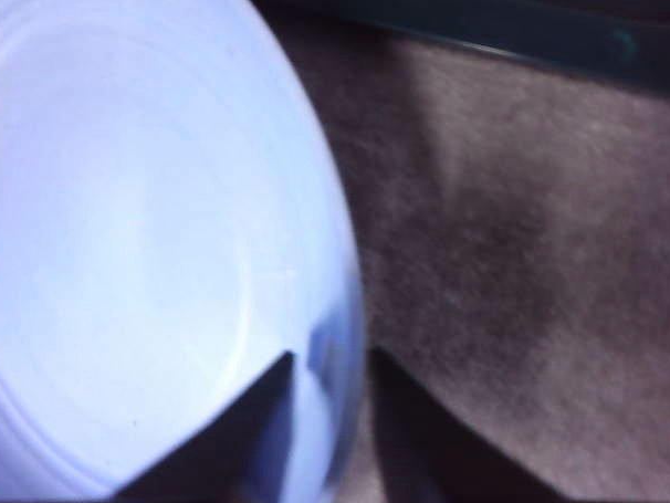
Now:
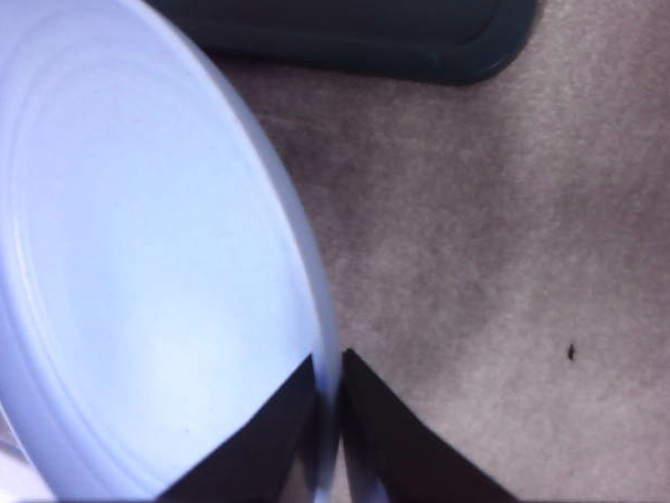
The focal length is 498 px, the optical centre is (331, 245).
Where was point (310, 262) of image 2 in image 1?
moved
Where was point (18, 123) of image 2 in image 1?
out of view
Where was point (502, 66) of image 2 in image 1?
out of view
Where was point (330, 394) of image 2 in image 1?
on the gripper
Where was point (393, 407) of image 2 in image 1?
on the gripper
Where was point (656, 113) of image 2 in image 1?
out of view
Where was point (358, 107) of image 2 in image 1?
[447, 124]
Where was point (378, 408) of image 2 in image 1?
on the gripper
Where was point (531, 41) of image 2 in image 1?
out of view
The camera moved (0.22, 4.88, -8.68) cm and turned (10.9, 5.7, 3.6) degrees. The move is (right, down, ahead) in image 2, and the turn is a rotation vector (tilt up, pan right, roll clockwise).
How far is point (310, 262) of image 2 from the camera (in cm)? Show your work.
Match in image 1: it moved, so can't triangulate
Depth ~ 9.6 cm
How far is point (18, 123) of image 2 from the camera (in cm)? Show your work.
Match in image 1: out of view, so can't triangulate
Depth ~ 17.7 cm
